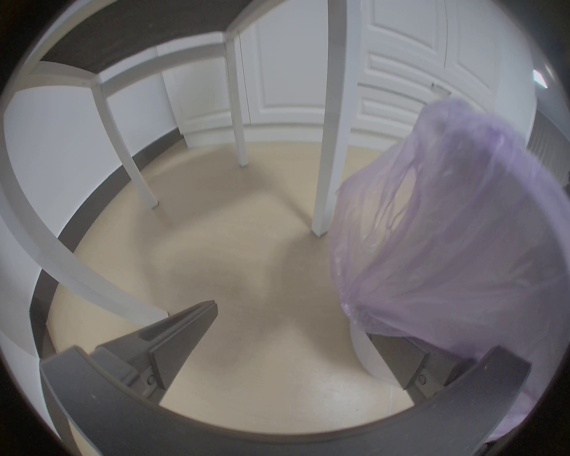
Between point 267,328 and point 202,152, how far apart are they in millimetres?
767

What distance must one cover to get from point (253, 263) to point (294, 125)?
2.001ft

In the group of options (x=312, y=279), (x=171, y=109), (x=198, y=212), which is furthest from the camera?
(x=171, y=109)

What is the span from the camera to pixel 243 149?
0.459 metres

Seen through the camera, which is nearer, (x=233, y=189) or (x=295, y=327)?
(x=295, y=327)

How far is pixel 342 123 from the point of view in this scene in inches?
5.72

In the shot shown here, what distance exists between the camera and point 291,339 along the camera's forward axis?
0.187 m

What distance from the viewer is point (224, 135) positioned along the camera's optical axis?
2.115ft

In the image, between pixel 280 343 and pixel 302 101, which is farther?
pixel 302 101

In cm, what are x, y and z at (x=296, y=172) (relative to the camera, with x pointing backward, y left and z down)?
(-45.9, -3.7, -17.2)

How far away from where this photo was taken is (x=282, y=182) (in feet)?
1.399

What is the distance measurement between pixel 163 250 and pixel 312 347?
0.349 meters

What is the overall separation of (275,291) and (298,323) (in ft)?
0.197

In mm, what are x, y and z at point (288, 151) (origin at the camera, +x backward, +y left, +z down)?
(-568, -14, -304)

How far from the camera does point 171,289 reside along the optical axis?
0.758 feet

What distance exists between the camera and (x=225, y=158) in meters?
0.561

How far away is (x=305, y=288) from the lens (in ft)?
0.773

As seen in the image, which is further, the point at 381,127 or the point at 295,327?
the point at 381,127

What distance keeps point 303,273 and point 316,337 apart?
10.2cm

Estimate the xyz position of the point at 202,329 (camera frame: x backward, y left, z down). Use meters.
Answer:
(-0.074, 0.049, 0.060)

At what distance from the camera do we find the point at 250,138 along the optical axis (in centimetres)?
65.4

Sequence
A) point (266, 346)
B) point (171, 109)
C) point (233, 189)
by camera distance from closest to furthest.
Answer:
point (266, 346) → point (233, 189) → point (171, 109)

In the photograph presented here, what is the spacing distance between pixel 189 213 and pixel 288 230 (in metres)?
0.262
